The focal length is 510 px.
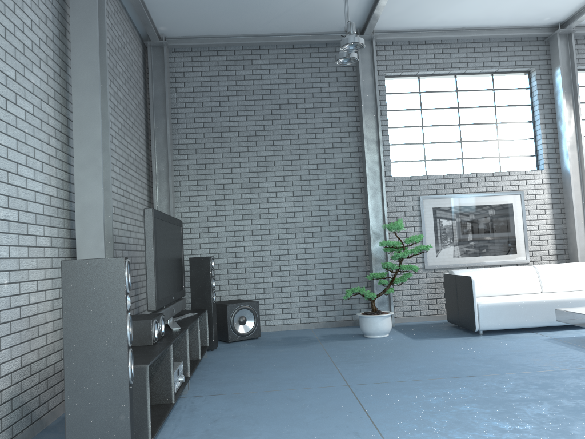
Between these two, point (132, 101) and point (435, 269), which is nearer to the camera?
point (132, 101)

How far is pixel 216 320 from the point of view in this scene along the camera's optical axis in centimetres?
628

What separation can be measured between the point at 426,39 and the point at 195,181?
3756 millimetres

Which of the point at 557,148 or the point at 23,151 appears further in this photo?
the point at 557,148

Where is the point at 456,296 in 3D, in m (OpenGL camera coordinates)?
(1.96, -0.93, -6.07)

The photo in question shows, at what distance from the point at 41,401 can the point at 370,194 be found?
4690mm

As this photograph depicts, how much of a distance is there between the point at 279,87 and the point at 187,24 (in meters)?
1.46

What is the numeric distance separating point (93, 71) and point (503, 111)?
585 cm

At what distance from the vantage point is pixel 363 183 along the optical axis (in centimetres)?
702

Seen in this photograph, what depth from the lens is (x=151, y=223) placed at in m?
3.72

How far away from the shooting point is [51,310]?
3.45m

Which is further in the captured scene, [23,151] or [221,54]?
[221,54]

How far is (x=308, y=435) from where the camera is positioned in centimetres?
284

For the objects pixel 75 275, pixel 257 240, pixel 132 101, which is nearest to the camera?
pixel 75 275

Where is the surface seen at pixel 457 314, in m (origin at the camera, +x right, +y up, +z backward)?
(1.97, -1.13, -6.07)

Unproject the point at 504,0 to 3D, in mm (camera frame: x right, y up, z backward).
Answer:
(2628, 2713, -6289)

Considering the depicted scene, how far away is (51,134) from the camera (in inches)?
142

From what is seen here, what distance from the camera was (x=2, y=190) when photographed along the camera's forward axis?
287 centimetres

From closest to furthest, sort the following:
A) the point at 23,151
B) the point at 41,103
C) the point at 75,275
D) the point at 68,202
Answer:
the point at 75,275 < the point at 23,151 < the point at 41,103 < the point at 68,202

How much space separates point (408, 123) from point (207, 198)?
3082mm

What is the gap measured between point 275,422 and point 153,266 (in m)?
1.41

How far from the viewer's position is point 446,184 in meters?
7.09

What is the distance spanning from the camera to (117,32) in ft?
18.2
